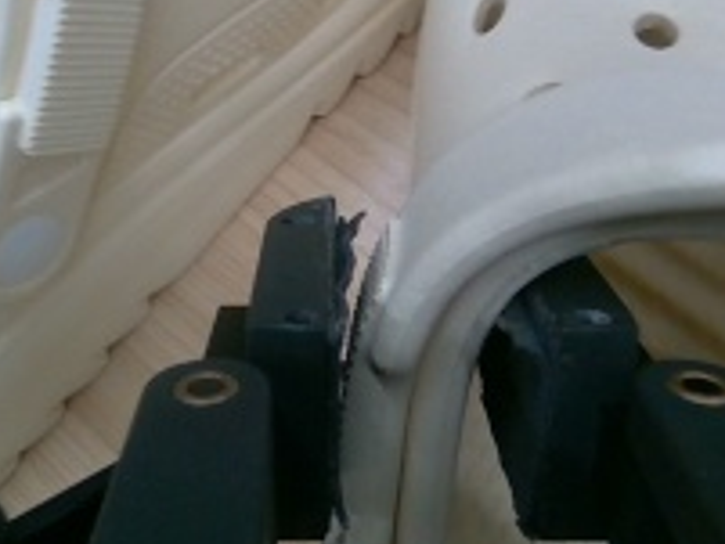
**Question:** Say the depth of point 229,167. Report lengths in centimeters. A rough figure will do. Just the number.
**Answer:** 18

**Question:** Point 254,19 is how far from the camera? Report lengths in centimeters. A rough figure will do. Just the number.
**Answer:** 16

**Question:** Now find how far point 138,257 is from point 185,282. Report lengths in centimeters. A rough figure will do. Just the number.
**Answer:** 2

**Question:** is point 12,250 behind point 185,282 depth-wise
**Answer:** No

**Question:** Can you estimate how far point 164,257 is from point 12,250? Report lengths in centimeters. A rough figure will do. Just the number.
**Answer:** 5

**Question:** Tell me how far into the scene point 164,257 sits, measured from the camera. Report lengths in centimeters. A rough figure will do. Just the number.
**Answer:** 18

